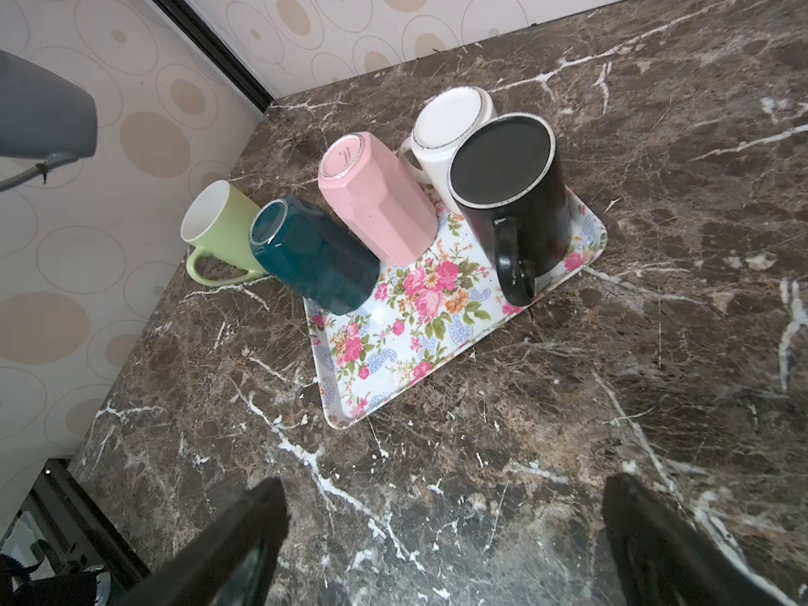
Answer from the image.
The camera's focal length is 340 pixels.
For the black mug at pixel 506,184 to end up at the pink mug at pixel 371,192, does it shift right or left?
Answer: Left.
Which way along the left-right axis of the frame is the cream mug at pixel 459,110 from the hand?
Answer: Right.
which direction in depth does the floral tray at pixel 435,306 travel to get to the black mug at pixel 506,184: farther from the camera or closer to it?
Answer: Closer.
